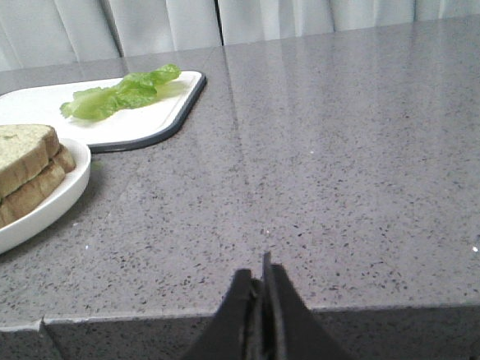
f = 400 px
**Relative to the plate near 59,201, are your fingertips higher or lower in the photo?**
The fingertips are lower in the photo.

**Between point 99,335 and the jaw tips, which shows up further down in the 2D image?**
In the 2D image, point 99,335 appears further down.

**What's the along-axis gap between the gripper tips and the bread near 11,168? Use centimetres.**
17.4 cm.

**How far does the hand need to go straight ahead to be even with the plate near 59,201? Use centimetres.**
15.9 cm.

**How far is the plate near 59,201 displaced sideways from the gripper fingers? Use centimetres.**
For the plate near 59,201: 13.6 cm left.

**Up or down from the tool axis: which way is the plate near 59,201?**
Move the gripper down.

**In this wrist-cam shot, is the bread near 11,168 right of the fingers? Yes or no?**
no

